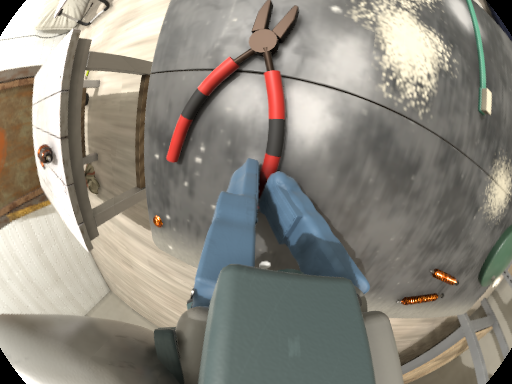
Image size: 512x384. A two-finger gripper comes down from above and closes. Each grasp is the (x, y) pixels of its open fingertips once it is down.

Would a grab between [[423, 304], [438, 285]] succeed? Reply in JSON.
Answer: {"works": true}

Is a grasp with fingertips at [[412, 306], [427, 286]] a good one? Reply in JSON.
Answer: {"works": true}

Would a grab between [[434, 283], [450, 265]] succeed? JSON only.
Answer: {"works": true}

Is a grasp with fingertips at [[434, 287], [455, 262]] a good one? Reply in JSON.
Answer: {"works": true}

